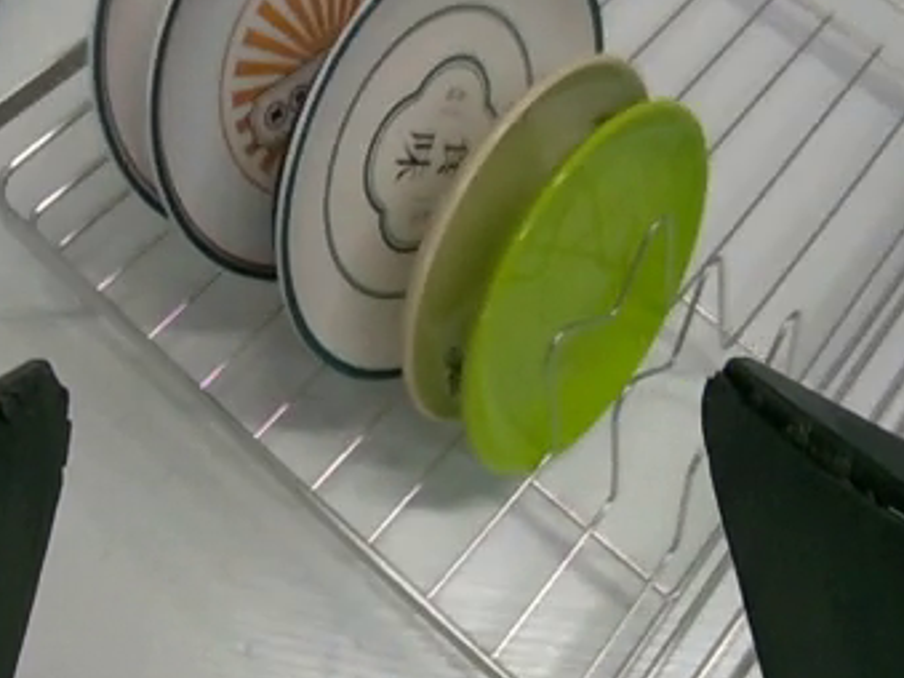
To move the lime green plate at 590,273 closer to the middle of the picture, which way would it have to go, left or right?

Left.

In which direction, left or right, would the lime green plate at 590,273 travel across the frame if it were taken away from the middle?

Right.

